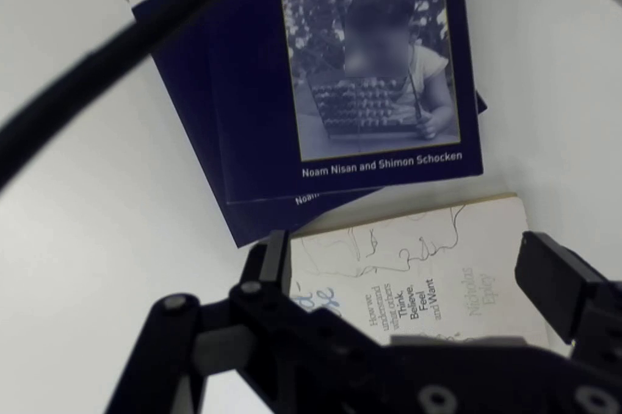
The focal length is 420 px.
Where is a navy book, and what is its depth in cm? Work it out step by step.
Position in the image: (341, 70)
Opposite edges: (213, 92), (471, 64)
Apparent size = √((471 − 213)² + (92 − 64)²) = 260 px
True size ≈ 20.2 cm
Depth = focal length × true size / apparent size = 420 × 20.2 / 260 = 32.6 cm
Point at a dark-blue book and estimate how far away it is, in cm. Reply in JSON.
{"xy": [254, 217], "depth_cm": 35.9}
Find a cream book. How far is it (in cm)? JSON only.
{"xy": [409, 274], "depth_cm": 35.8}
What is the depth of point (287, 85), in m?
0.328
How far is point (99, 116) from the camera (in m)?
0.405
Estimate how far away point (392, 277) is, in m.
0.360
